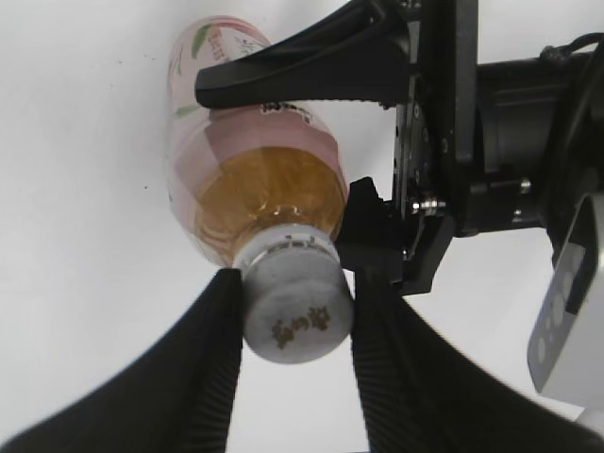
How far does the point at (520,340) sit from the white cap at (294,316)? The straight-line distance between the white cap at (294,316) and the point at (520,340) is 50.5 centimetres.
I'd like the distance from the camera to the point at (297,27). The point at (297,27) appears at a camera distance of 29.5 centimetres.
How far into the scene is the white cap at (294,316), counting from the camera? The z-distance from the camera to the white cap at (294,316) is 11.2 centimetres.
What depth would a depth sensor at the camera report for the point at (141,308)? The camera sees the point at (141,308) at a depth of 37.4 centimetres.
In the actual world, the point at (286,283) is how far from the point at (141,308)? Measured in 3D, the distance from the point at (286,283) to the point at (141,308) is 29.7 centimetres.
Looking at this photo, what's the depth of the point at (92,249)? The point at (92,249) sits 33.6 centimetres from the camera.
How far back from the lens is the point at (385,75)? Seen from the camera, the point at (385,75) lies at a depth of 14.5 centimetres.
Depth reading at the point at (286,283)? From the lens, the point at (286,283) is about 11.2 centimetres away.
